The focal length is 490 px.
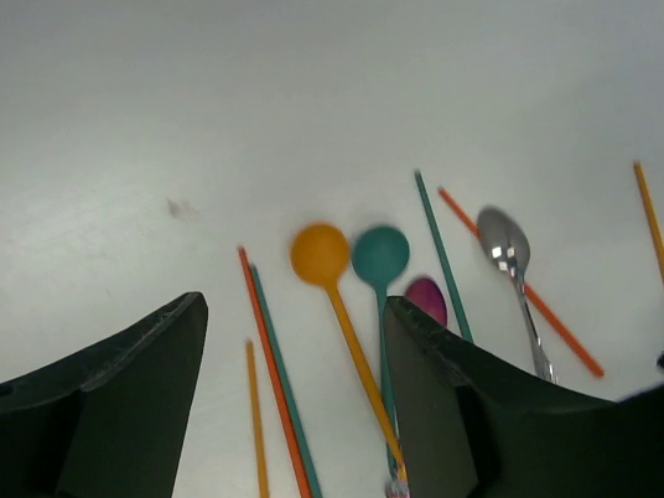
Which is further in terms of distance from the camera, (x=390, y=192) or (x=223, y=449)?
(x=390, y=192)

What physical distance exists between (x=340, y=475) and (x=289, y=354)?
0.091 m

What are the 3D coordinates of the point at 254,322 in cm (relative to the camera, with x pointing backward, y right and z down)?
(-33.0, -5.3, 5.0)

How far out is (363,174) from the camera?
0.351 meters

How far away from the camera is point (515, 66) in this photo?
1.242 feet

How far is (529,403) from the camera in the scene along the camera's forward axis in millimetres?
67

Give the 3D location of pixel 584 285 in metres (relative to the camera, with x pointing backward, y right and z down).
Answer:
(-0.376, 0.193, 0.028)

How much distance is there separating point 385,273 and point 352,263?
0.95 inches

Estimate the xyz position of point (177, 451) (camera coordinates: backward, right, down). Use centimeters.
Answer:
(-12.2, -4.0, 5.2)

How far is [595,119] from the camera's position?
0.388m

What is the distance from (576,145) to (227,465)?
1.151 ft

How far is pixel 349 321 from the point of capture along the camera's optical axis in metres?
0.333

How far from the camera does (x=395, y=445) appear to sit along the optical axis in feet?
1.099

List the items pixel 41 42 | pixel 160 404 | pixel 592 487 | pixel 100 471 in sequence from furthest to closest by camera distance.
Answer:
pixel 41 42
pixel 160 404
pixel 100 471
pixel 592 487

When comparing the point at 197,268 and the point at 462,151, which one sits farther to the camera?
the point at 462,151

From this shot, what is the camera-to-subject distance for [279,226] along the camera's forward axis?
0.338m

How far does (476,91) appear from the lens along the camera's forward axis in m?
0.371

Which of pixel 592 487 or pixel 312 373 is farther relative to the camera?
pixel 312 373

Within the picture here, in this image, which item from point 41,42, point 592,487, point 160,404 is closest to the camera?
point 592,487

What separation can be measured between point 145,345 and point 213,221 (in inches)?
9.37

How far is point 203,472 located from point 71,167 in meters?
0.222

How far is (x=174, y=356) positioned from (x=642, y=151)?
411 millimetres

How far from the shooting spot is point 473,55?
1.223 ft
